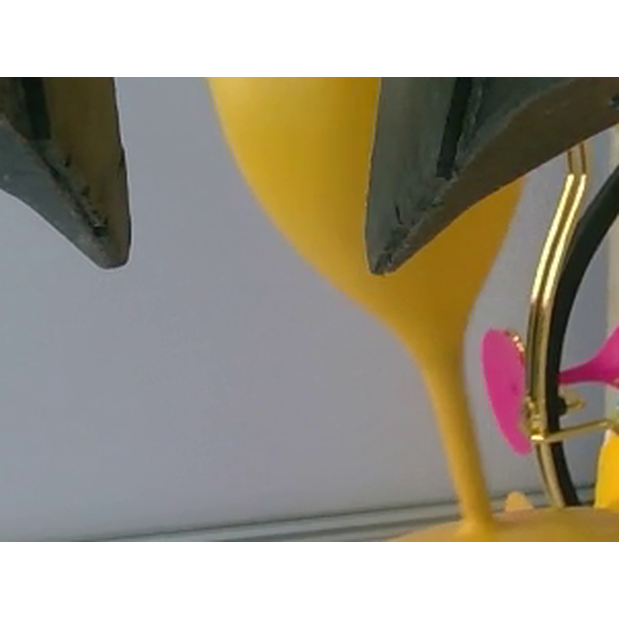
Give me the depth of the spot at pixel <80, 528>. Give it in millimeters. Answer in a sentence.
In this image, the depth of the spot at pixel <80, 528> is roughly 916 mm.
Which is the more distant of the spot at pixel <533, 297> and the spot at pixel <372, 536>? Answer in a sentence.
When the spot at pixel <533, 297> and the spot at pixel <372, 536> are compared by camera distance, the farther is the spot at pixel <372, 536>.
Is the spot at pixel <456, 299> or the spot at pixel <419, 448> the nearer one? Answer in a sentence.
When the spot at pixel <456, 299> and the spot at pixel <419, 448> are compared by distance to the camera, the closer is the spot at pixel <456, 299>.
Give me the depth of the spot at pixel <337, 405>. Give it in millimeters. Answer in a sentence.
From the viewpoint of this photo, the spot at pixel <337, 405> is 931 mm away.
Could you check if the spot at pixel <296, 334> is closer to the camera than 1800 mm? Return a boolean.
True
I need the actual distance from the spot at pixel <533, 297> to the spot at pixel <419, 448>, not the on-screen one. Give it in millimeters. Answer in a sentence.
The straight-line distance between the spot at pixel <533, 297> and the spot at pixel <419, 448> is 624 mm.
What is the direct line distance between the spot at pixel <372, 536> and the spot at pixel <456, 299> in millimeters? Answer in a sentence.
A straight line from the spot at pixel <372, 536> to the spot at pixel <456, 299> would be 798 mm long.
